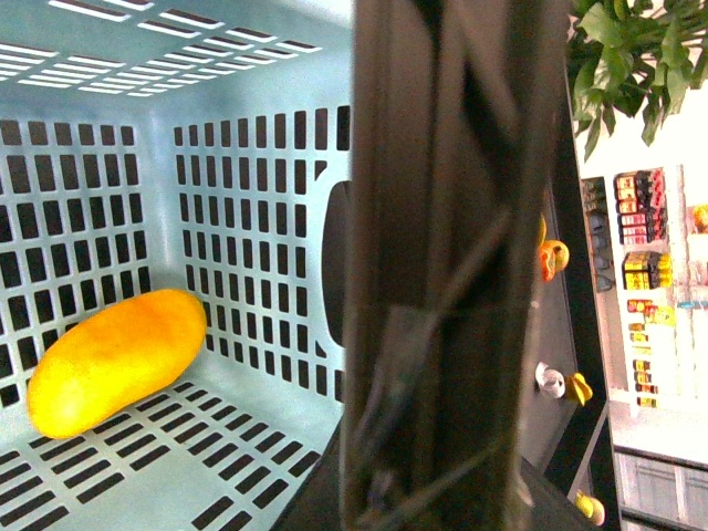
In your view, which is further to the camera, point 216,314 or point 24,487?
point 216,314

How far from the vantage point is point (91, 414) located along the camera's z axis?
26.5 centimetres

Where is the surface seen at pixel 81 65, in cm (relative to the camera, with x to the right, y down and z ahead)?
(-12.7, -9.6, 20.4)

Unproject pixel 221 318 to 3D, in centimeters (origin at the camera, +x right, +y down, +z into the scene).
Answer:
(-10.1, 3.6, 33.8)

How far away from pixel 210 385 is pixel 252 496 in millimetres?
110

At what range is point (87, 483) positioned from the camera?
0.811ft

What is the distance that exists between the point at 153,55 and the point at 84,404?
0.656 ft

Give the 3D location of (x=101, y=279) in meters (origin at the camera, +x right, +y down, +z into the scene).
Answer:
(-0.173, 0.006, 0.301)

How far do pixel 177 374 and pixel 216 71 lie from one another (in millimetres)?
203

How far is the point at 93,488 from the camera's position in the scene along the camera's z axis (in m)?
0.245

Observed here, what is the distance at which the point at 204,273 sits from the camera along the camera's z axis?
0.335 metres

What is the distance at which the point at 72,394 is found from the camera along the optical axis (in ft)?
0.841

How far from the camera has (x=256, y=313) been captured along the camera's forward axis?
319 mm

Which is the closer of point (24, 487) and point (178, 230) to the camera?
point (24, 487)

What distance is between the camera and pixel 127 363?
10.90 inches

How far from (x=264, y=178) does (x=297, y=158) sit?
29 mm

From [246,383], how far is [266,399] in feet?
0.076

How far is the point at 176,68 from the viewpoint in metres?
0.225

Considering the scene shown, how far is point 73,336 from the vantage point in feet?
0.881

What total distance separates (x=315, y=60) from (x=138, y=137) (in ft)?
0.510
